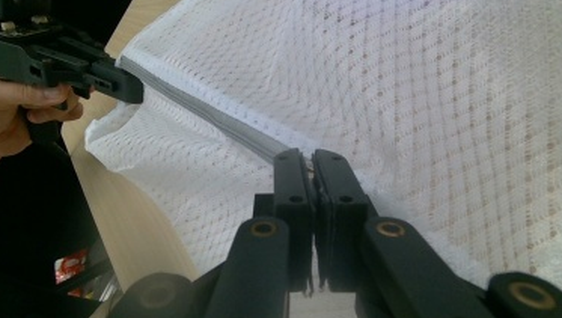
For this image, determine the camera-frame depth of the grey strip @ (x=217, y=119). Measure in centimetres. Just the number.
18
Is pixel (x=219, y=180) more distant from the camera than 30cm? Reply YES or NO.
NO
